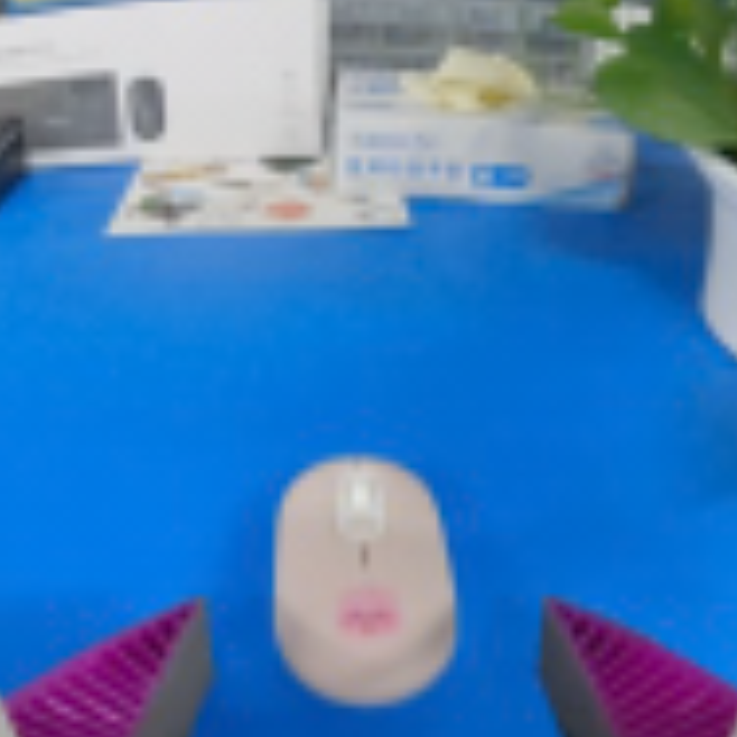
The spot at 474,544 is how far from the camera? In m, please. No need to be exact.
Roughly 0.26 metres
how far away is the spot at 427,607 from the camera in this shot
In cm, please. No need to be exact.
Roughly 20 centimetres
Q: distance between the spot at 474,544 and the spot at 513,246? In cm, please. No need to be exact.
Roughly 25 centimetres
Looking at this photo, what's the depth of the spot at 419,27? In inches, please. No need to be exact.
Roughly 22 inches
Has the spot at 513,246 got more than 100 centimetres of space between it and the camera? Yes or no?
No
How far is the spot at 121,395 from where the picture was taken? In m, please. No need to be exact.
Roughly 0.32 metres
